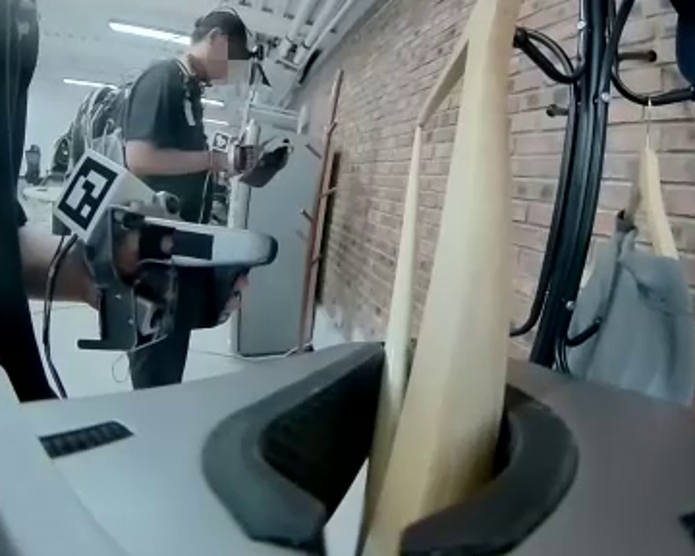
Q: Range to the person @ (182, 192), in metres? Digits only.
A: 0.940
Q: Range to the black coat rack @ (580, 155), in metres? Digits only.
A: 0.248
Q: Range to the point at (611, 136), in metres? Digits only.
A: 0.389
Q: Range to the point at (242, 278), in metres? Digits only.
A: 0.261
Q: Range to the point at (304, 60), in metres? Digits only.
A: 2.562
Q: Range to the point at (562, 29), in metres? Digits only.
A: 0.414
